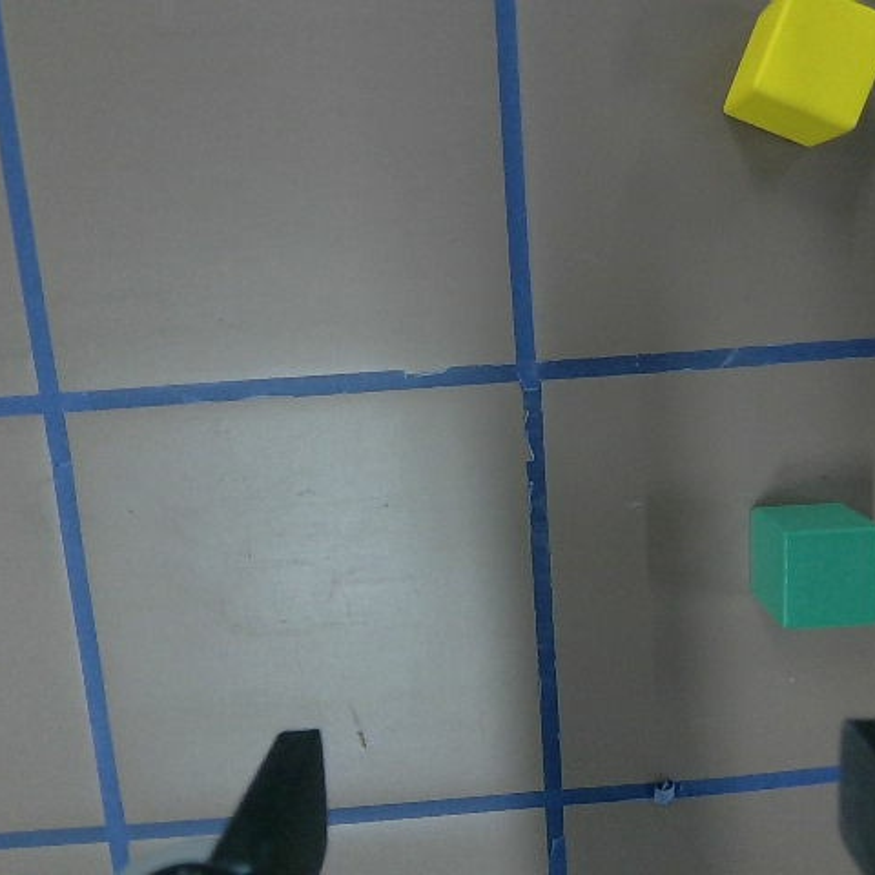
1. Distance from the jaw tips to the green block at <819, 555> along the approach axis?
around 24.1cm
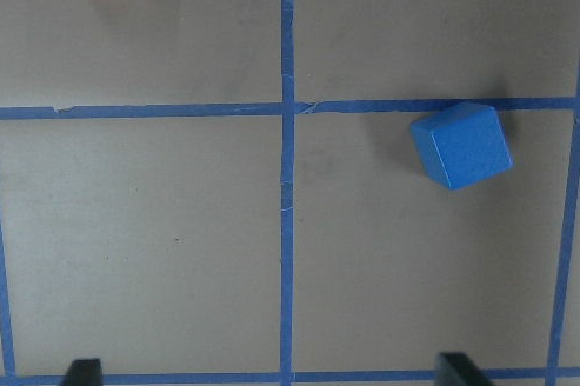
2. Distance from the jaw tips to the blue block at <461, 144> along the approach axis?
around 24.1cm
